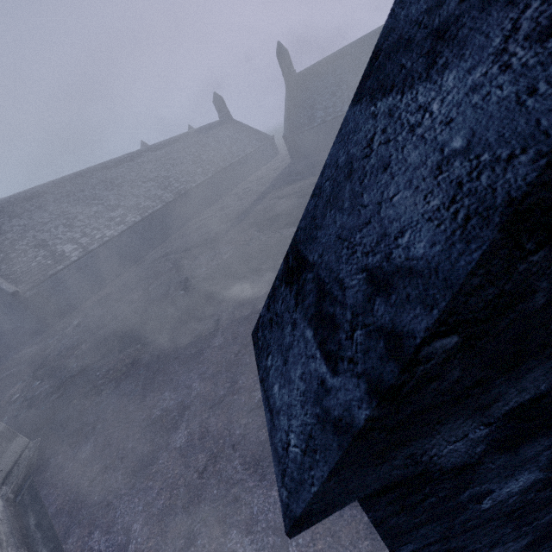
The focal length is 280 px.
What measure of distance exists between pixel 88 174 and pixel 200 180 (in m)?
11.4

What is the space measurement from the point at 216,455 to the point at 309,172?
2525 centimetres

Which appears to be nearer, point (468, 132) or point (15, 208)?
point (468, 132)

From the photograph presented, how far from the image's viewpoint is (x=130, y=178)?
30.0m

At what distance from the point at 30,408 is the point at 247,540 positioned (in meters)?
11.6

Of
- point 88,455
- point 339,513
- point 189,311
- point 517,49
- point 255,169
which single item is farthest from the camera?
point 255,169

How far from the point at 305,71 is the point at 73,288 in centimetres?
3687

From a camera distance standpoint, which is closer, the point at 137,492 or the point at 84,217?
the point at 137,492

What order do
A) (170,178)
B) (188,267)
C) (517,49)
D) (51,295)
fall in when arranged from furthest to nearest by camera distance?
(170,178) > (51,295) > (188,267) > (517,49)

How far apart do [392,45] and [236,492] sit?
266 inches

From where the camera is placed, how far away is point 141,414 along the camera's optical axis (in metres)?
8.25

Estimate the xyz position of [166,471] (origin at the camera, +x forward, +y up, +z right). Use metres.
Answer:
(6.35, -4.50, -2.53)

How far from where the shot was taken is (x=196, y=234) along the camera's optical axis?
2478 cm

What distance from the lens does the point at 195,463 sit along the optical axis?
621 cm

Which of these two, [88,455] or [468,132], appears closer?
[468,132]

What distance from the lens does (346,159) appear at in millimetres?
779

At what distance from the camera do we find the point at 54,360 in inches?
559

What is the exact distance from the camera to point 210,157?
38.0 m

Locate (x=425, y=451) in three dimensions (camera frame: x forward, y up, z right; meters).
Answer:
(0.58, -0.37, 0.32)

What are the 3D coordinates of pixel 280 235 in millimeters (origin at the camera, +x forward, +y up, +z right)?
(15922, 2363, 274)

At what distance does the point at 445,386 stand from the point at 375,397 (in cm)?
14

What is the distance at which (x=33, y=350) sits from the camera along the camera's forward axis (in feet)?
55.3

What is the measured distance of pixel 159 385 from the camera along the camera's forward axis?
29.6 feet
